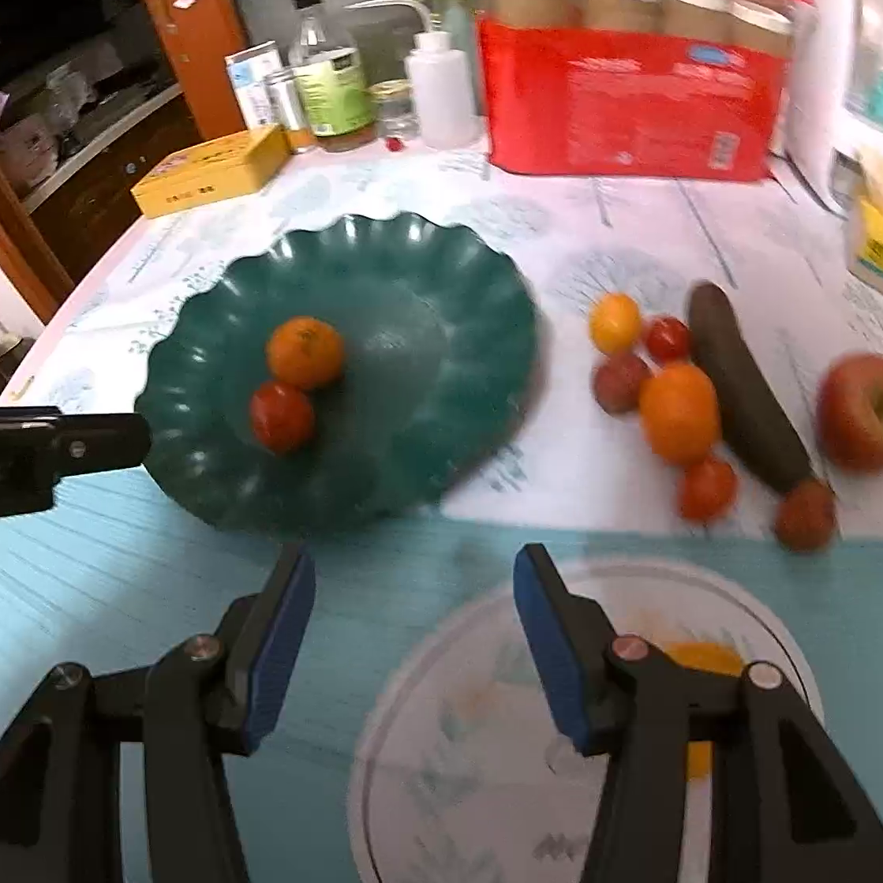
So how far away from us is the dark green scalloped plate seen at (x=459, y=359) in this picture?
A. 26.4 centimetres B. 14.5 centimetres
A

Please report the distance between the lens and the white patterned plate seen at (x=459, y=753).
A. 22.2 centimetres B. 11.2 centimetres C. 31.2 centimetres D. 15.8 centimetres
D

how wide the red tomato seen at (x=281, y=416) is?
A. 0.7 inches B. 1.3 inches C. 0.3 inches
B

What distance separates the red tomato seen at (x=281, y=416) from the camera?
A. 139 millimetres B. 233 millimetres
B

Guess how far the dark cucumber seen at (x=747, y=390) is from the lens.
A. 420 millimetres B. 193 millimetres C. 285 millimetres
B

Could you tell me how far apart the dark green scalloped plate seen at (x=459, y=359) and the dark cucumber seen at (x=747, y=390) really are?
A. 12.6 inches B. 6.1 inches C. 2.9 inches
B

